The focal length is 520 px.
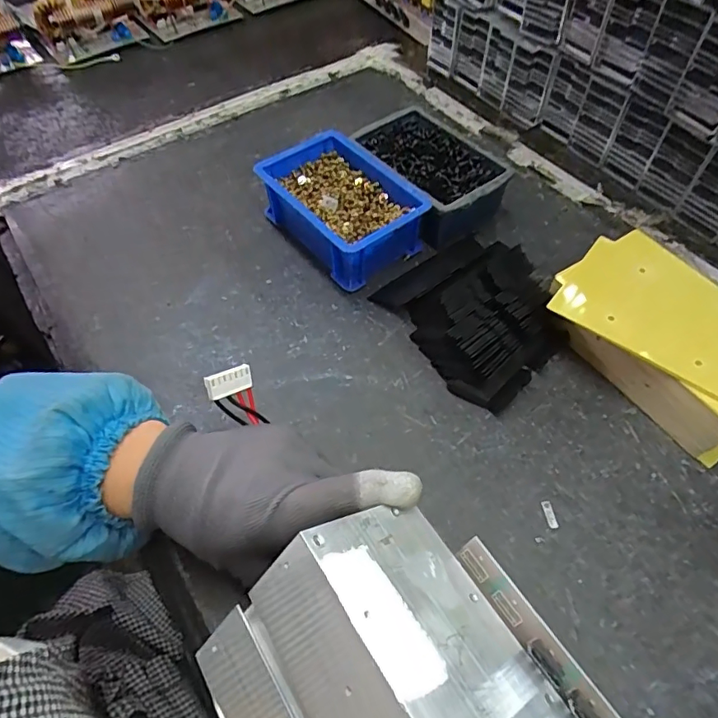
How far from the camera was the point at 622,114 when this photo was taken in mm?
525

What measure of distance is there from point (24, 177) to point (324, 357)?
1.274 ft

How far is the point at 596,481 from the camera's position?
36.9cm

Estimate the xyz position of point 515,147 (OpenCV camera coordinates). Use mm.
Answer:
(178, -241, 593)

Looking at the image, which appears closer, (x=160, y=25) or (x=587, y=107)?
(x=587, y=107)

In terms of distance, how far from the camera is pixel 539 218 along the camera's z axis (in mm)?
519

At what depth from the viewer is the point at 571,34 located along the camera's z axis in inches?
21.31

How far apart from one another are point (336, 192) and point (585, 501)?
332 millimetres

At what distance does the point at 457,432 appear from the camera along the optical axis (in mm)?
387

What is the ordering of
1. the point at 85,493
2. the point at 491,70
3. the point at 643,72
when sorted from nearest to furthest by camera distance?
the point at 85,493, the point at 643,72, the point at 491,70

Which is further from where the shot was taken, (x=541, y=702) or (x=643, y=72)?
(x=643, y=72)

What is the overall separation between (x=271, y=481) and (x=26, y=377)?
18.0cm

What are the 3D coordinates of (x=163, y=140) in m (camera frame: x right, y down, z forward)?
(-0.214, -0.239, 0.568)

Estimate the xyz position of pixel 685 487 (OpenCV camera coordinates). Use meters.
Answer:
(0.231, 0.091, 0.368)

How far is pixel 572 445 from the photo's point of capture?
0.384 meters

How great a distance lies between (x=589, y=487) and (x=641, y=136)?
373 millimetres

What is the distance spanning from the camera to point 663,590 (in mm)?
328

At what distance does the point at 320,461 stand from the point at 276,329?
169 millimetres

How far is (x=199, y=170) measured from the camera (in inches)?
21.34

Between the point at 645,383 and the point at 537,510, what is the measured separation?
0.129m

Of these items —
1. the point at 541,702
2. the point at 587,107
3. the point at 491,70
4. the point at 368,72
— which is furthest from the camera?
the point at 368,72

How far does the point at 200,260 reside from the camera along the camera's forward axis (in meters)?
0.469

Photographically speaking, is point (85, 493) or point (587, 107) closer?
point (85, 493)
